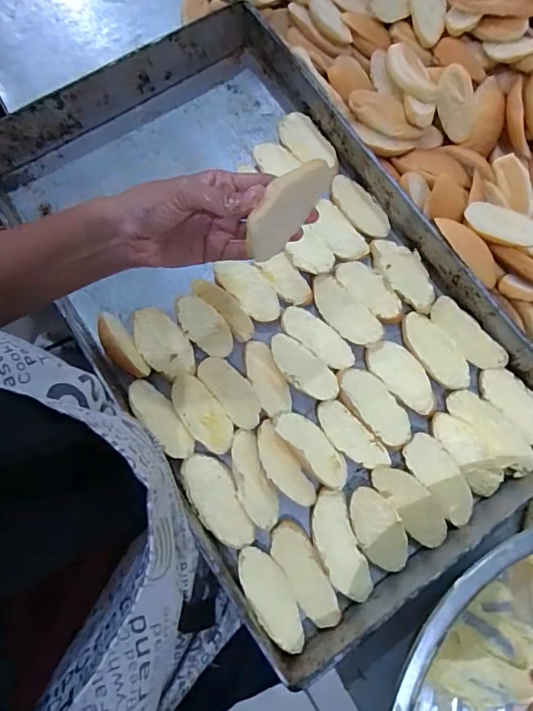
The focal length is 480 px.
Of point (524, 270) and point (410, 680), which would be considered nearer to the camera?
point (410, 680)

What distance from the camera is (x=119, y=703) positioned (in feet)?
0.806

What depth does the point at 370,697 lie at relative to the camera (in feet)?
1.449

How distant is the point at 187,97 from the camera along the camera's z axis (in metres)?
0.593

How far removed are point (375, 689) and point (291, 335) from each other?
1.116ft

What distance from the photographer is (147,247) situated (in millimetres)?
366

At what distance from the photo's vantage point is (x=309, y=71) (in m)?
0.524

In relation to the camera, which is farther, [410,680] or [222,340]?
[222,340]

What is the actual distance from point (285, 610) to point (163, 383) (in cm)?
24.6

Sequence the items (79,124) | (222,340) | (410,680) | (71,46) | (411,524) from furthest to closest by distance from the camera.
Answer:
(71,46), (79,124), (222,340), (411,524), (410,680)

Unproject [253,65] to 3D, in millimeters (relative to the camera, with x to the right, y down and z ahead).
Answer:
(-15, -363, 592)

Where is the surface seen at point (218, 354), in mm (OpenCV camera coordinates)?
(-49, -2, 503)

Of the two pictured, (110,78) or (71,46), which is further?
(71,46)

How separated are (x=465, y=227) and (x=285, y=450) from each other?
296 millimetres

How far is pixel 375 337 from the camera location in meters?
0.500

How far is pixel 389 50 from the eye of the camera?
54.0 cm

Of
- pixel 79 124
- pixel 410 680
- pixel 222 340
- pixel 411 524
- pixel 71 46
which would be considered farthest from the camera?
pixel 71 46

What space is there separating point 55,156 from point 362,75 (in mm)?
373

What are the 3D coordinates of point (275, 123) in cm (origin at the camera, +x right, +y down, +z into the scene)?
(1.2, -28.4, 57.8)

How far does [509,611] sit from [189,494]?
326mm

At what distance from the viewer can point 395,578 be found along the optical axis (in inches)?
17.89

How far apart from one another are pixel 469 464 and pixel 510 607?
0.137 metres

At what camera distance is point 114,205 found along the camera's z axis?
1.159 feet
